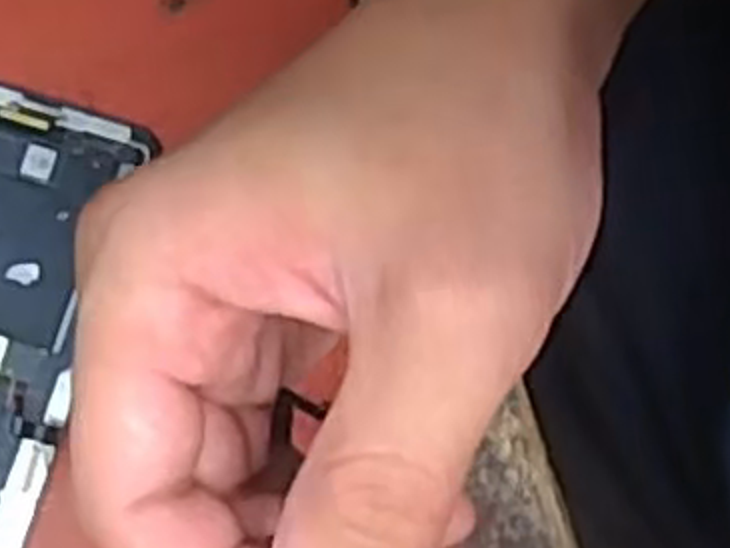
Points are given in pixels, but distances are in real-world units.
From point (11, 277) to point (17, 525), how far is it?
62 mm

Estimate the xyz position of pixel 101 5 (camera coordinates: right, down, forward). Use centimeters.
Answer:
(-7.1, -7.3, 34.3)

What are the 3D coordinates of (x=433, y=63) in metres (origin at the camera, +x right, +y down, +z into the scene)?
(0.011, -0.035, 0.215)

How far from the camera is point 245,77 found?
0.345 meters

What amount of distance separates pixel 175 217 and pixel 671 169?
20.5cm

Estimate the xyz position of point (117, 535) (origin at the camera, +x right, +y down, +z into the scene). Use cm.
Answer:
(-4.1, 4.3, 21.2)

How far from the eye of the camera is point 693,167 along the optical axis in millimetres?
372

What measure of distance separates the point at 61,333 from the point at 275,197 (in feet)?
0.447

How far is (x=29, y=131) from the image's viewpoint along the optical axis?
332mm

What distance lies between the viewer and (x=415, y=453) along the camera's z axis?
19.7cm

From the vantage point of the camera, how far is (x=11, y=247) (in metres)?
0.326

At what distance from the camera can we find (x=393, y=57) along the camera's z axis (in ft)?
0.713

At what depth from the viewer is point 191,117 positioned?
34.1 centimetres

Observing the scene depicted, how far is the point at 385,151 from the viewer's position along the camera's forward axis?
0.676ft

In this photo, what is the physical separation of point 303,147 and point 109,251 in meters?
0.036

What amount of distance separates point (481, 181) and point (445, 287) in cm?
1.9

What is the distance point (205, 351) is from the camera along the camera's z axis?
0.699ft
